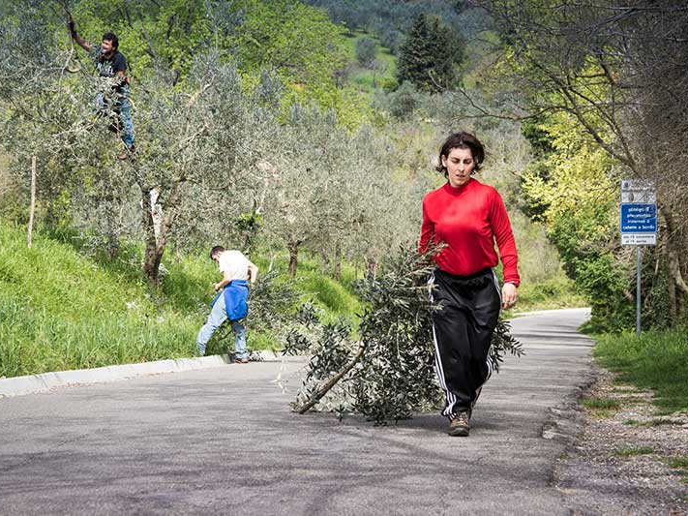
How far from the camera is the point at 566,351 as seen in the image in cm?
2330

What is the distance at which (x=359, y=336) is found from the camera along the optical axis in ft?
28.1

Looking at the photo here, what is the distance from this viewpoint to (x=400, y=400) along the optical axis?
840cm

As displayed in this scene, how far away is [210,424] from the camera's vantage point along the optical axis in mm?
8235

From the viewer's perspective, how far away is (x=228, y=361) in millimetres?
18050

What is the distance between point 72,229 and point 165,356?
27.0 ft

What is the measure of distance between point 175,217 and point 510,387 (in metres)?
11.2

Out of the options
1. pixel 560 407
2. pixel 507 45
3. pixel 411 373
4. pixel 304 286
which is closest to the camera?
pixel 411 373

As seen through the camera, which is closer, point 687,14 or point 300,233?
point 687,14

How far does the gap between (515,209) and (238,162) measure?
182 feet

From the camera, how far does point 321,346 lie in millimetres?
8811

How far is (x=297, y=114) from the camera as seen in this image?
54.4 meters

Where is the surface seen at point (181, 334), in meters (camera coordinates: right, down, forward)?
(-2.74, 1.29, 17.66)

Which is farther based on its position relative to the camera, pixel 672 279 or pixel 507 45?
pixel 672 279

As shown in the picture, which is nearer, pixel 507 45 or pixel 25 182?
pixel 507 45

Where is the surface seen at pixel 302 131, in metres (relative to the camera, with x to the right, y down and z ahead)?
(-2.01, -6.13, 50.73)

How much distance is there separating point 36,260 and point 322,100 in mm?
40663

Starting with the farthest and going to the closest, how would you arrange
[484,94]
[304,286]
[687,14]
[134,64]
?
[134,64] > [304,286] > [484,94] > [687,14]

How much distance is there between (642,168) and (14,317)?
1061cm

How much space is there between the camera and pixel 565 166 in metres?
32.7

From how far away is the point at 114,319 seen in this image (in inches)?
668

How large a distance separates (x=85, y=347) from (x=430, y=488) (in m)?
9.18

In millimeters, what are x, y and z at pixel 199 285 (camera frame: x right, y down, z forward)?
(-3541, 665, 25730)
